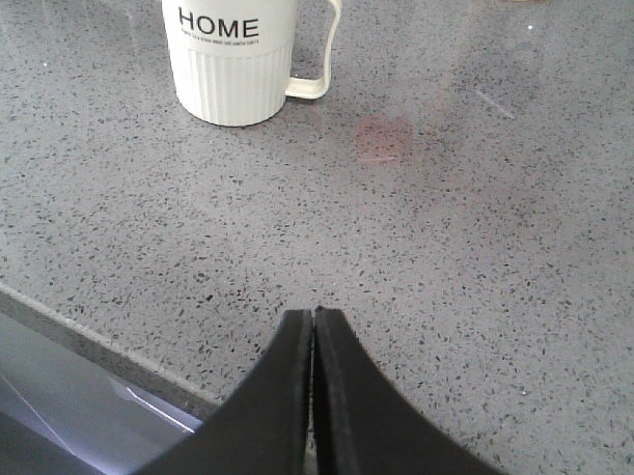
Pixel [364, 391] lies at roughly 7.8 centimeters from the camera.
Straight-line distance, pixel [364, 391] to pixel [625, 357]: 23.1 centimeters.
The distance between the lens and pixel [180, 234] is 27.2 centimeters.
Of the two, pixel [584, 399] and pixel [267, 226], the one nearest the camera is pixel [584, 399].
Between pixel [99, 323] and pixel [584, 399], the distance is 22.5 centimeters.
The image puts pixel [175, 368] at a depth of 22.7 centimeters.
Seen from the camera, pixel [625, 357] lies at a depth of 25.6 centimeters.
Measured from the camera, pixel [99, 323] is 23.7 centimeters away.
